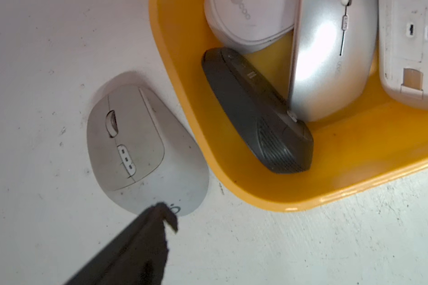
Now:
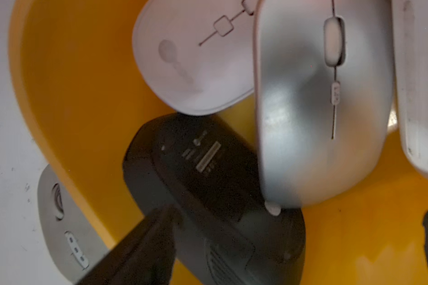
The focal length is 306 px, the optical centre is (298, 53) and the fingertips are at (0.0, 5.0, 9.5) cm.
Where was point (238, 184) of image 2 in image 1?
[274, 92]
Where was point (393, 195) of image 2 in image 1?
[371, 119]
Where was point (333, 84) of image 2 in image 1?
[344, 17]
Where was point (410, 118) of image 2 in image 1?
[387, 48]
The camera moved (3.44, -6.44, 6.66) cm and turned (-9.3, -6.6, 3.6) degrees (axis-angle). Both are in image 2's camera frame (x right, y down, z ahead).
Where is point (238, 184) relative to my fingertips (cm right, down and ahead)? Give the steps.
In image 1: (274, 92)
Lens distortion: small
Without the rotation = (274, 92) rotated by (9.3, 6.6, -3.6) degrees = (310, 42)
Disparity in y = 42 − 184 = -142 px
Pixels from centre = 42 − 53 = -11 px
Depth = (focal length × move down − pixels from centre × move ahead) ÷ disparity = (306 × (-6.44) − (-11) × 6.66) ÷ (-142) = (-1970.64 − (-73.26)) ÷ (-142) = -1897.38 ÷ (-142) = 13.4 cm
Right of the camera ≈ -2.6 cm
Down from the camera ≈ 5.4 cm
From the fingertips = (right, down, depth) − fingertips = (-2.6, 5.4, 13.4) − (0.0, 5.0, 9.5) = (-2.6, 0.4, 3.9) cm
Would the fingertips close on that exact spot? no
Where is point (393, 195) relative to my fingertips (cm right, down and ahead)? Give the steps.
In image 1: (371, 119)
Lens distortion: small
Without the rotation = (371, 119) rotated by (9.3, 6.6, -3.6) degrees = (410, 64)
Disparity in y = 64 − 195 = -131 px
Pixels from centre = 64 − 53 = 11 px
Depth = (focal length × move down − pixels from centre × move ahead) ÷ disparity = (306 × (-6.44) − 11 × 6.66) ÷ (-131) = (-1970.64 − 73.26) ÷ (-131) = -2043.9 ÷ (-131) = 15.6 cm
Right of the camera ≈ 4.8 cm
Down from the camera ≈ 6.8 cm
From the fingertips = (right, down, depth) − fingertips = (4.8, 6.8, 15.6) − (0.0, 5.0, 9.5) = (4.8, 1.8, 6.1) cm
Would the fingertips close on that exact spot? no
